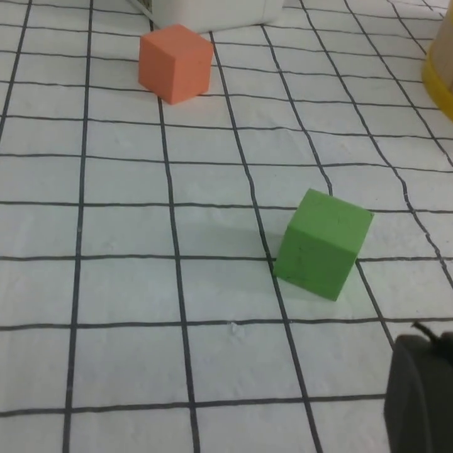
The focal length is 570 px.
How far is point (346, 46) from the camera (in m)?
0.489
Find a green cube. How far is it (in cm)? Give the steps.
Position in the image: (327, 228)
Edge pixels: (303, 288), (339, 200)
Size in the image = sqrt((339 - 303)**2 + (288 - 200)**2) = 95 px
Physical size ~ 4.7 cm
Depth = focal length * physical size / size in the image = 570 * 4.7 / 95 = 28.2 cm
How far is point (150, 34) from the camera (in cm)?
37.7
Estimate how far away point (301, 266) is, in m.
0.271
